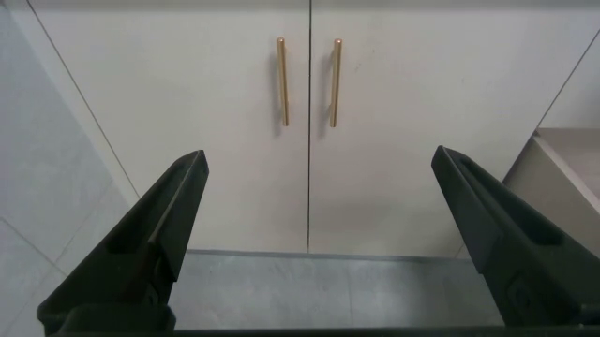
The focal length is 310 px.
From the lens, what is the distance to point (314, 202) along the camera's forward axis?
0.667 meters

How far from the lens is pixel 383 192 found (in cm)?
63.4

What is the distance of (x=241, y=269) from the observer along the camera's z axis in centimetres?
87.6

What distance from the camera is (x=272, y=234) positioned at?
758mm

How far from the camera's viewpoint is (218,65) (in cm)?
44.4

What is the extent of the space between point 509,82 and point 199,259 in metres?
0.841

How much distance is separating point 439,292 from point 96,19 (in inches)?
36.88

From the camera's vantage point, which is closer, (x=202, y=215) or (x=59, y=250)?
(x=59, y=250)

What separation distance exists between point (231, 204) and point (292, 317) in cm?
34.8

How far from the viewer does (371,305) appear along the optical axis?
0.806 meters

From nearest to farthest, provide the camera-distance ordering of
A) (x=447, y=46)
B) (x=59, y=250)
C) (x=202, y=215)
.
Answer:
(x=447, y=46), (x=59, y=250), (x=202, y=215)

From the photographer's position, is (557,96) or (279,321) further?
(279,321)

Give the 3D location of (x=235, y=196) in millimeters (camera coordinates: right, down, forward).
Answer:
(-138, 52, 657)

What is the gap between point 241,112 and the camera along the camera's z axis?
1.652ft

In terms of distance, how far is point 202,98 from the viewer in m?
0.487

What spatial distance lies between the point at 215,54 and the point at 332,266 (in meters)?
0.658

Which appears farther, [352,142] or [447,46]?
[352,142]

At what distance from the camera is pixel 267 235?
0.761m

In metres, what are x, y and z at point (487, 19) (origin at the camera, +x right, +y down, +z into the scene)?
(0.237, -0.194, 0.386)

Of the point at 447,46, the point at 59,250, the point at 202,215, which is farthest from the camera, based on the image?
the point at 202,215

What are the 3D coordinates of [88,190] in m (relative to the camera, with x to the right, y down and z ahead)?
(-0.393, 0.035, 0.565)

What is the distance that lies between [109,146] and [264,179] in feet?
0.972

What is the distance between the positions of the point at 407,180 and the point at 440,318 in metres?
0.427
